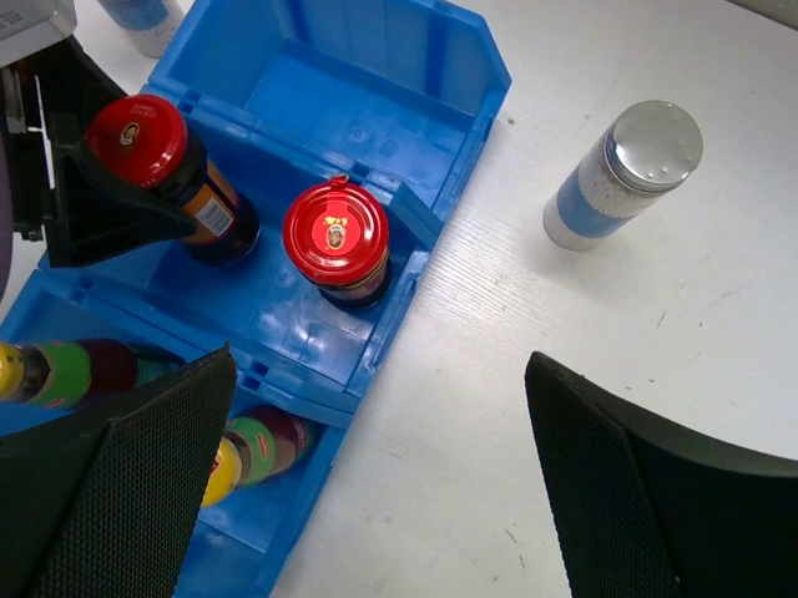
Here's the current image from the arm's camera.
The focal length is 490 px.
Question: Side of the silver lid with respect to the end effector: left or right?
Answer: right

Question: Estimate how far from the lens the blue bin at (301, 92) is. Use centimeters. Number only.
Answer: 46.6

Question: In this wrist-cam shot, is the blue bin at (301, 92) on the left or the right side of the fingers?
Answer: left

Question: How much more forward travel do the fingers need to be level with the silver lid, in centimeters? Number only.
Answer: 18.8

